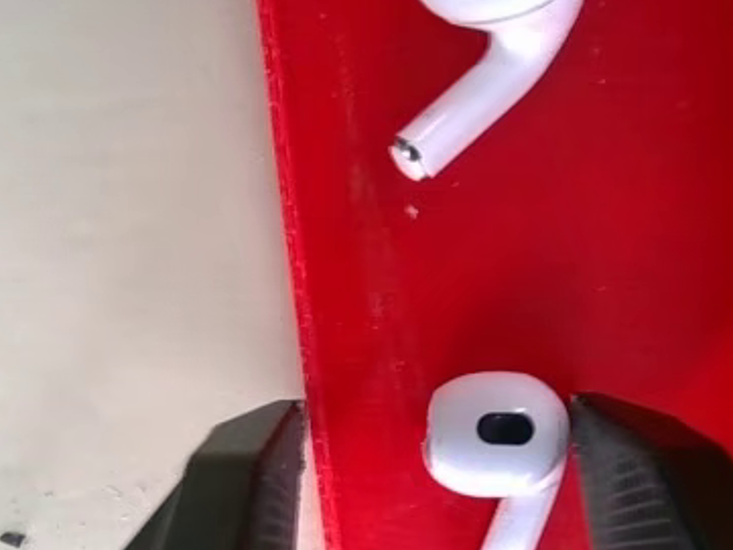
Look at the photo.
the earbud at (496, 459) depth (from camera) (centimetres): 9.3
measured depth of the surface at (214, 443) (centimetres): 7.9
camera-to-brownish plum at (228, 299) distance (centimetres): No brownish plum in this image.
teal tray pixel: No teal tray visible.
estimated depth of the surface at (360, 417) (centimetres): 10.2
